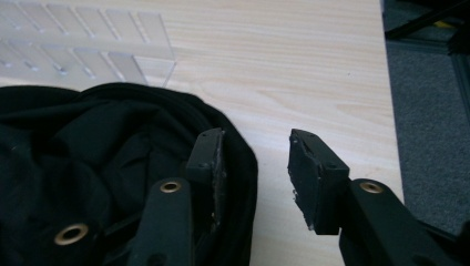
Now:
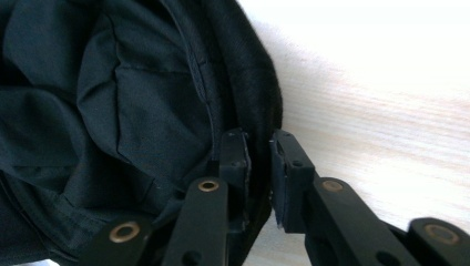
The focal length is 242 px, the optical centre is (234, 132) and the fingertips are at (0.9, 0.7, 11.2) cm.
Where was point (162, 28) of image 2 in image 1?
[187, 135]
